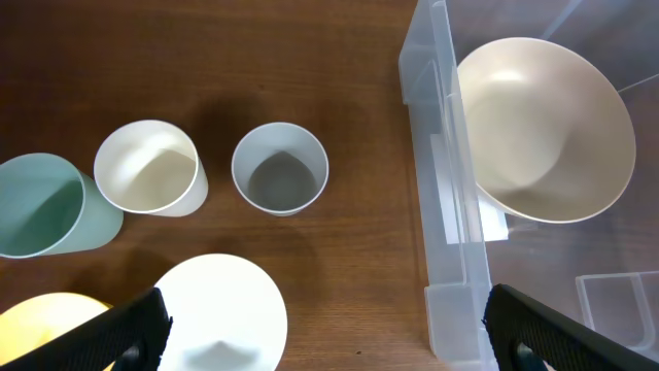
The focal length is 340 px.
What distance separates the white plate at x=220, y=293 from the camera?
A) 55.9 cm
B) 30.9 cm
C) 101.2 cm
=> B
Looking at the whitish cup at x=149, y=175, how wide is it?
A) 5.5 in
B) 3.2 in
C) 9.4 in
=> B
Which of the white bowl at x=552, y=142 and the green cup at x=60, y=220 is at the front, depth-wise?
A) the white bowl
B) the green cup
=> B
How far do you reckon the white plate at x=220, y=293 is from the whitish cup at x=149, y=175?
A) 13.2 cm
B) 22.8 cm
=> A
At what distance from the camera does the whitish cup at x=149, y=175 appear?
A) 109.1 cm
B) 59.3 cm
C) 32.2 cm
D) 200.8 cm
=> C
